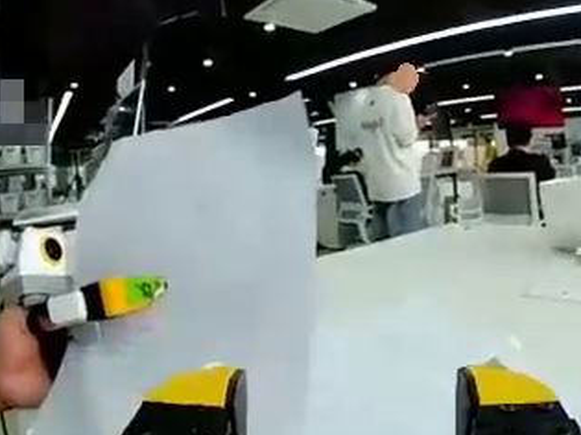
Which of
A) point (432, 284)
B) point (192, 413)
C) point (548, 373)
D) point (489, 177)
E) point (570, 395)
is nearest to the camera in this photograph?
point (192, 413)

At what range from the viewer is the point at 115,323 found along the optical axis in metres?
0.264

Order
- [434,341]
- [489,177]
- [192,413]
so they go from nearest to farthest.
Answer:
1. [192,413]
2. [434,341]
3. [489,177]

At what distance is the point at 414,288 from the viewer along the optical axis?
55.3cm

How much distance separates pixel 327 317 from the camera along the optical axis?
18.56 inches

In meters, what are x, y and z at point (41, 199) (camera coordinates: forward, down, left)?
(3.886, -0.156, 2.946)

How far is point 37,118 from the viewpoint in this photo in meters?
3.931

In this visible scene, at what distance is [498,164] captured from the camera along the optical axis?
2332 mm

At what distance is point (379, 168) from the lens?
7.347 feet

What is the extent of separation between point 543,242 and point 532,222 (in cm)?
156.5

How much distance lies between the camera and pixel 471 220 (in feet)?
3.327

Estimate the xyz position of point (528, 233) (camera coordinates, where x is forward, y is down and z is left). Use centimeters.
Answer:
(85.3, 4.7, -59.8)

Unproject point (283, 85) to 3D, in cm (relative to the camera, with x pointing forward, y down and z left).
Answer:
(525.5, -184.5, 13.6)

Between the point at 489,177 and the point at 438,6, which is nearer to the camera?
the point at 489,177

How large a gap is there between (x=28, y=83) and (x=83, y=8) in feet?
15.455

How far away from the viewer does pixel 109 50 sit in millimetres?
780

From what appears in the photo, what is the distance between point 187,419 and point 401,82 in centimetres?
231.5

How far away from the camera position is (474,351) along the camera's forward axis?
12.96 inches

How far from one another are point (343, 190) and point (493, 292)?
3.389 meters

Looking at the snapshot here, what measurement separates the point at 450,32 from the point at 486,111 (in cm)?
161.8

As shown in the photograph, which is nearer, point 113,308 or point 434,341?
point 113,308

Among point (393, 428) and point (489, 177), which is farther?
point (489, 177)

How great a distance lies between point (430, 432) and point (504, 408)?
0.189 meters
